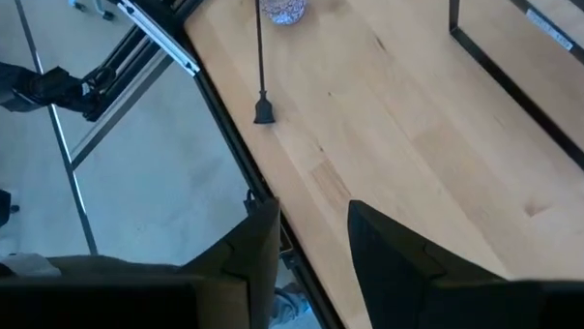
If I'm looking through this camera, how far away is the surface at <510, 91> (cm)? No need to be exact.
Close to 33 centimeters.

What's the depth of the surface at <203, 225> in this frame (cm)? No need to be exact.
Approximately 154 centimeters.

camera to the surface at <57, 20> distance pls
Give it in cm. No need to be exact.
Depth: 238 centimeters.

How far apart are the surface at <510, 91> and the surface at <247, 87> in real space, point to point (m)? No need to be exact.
Around 0.34 meters.

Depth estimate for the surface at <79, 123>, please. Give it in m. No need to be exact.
2.14 meters, roughly.

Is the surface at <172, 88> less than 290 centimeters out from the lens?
Yes

